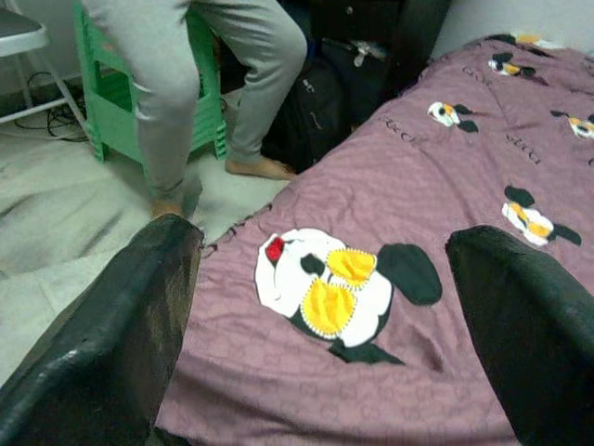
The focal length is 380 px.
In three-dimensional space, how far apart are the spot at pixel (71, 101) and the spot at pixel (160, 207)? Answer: roughly 501 mm
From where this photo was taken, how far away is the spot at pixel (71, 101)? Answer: roughly 1196 mm
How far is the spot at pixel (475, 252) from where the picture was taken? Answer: roughly 90 mm
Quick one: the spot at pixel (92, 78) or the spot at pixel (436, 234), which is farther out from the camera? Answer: the spot at pixel (92, 78)
